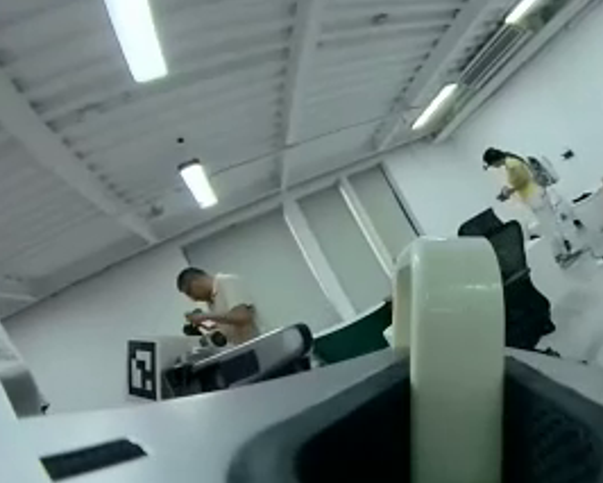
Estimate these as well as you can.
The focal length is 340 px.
Operator: I'm trying to figure out if point (275,207) or point (282,17) is closer to the camera. Which? Tell me briefly.
Robot: Point (282,17) is closest.
Operator: Find the real distance, not the image one, between point (282,17) and point (275,207). [cm] Tell me briefly.
Robot: Roughly 325 centimeters.
Operator: Quick check: how far is point (261,198) from point (159,298) in cm? Tell me briefly.
Robot: ~195 centimeters
Operator: Let me know the depth of point (196,66). [cm] Tell me briefly.
Robot: Looks like 243 centimeters.
Operator: Point (216,30) from point (386,248), distance in cm? Tell me briefly.
Robot: Around 374 centimeters.
Operator: please estimate depth for point (261,198)
[cm] Tell me briefly.
Robot: I'd estimate 522 centimeters.
Operator: Which is nearer to the camera, would you say: point (216,30) or point (386,248)? Tell me briefly.
Robot: Point (216,30) is in front.
